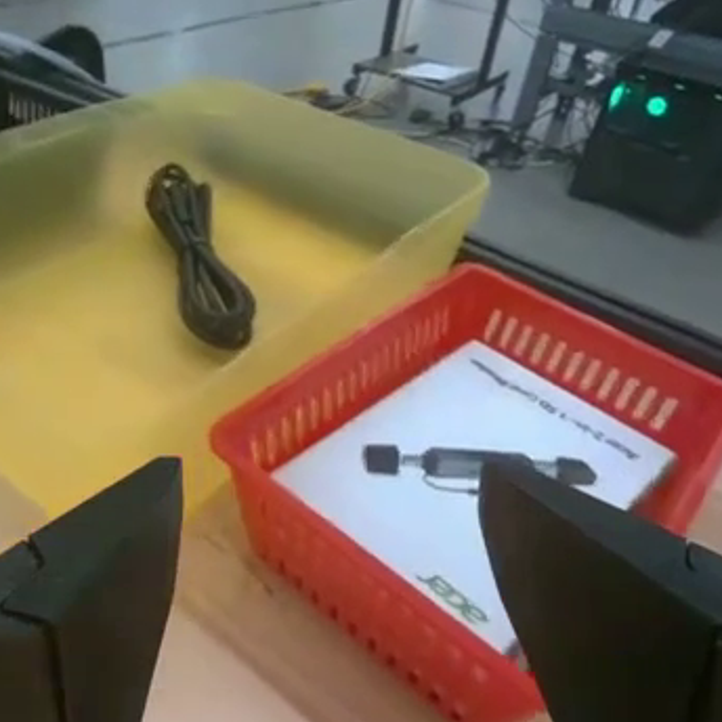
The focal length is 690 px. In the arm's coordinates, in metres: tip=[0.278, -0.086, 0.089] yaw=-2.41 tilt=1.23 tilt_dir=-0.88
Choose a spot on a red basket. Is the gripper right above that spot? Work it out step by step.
Red basket: at (683, 406)
Going straight down, the gripper lands: below the picture
Gap right in the picture ≈ 0.145 m
Gap up in the picture ≈ 0.104 m
Picture right, in the arm's axes = (cos(yaw), sin(yaw)) = (cos(-2.41), sin(-2.41)) = (-0.744, -0.668)
Picture up, in the arm's axes = (-sin(yaw), cos(yaw)) = (0.668, -0.744)
Move = gap right × picture right + gap up × picture up = 0.145 × (-0.744, -0.668) + 0.104 × (0.668, -0.744) = (-0.038, -0.174) m
Goal = tip + move = (0.278, -0.086) + (-0.038, -0.174) = (0.240, -0.260) m
Distance to move = √((-0.038)² + (-0.174)²) = 0.178 m
Lined up (within 0.02 m)? 0.178 ≥ 0.02, so no
